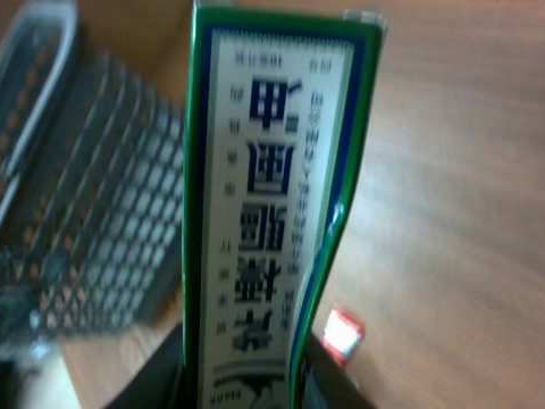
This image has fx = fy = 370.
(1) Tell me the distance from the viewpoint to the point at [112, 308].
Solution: Depth: 19.4in.
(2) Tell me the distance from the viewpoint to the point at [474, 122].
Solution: Depth: 14.4in.
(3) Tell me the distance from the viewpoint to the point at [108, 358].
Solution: Depth: 24.0in.
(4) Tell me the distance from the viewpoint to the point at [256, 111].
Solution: Depth: 2.5in.
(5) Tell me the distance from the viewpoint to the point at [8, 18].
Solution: Depth: 22.8in.
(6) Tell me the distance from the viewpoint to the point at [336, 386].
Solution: Depth: 2.5in.
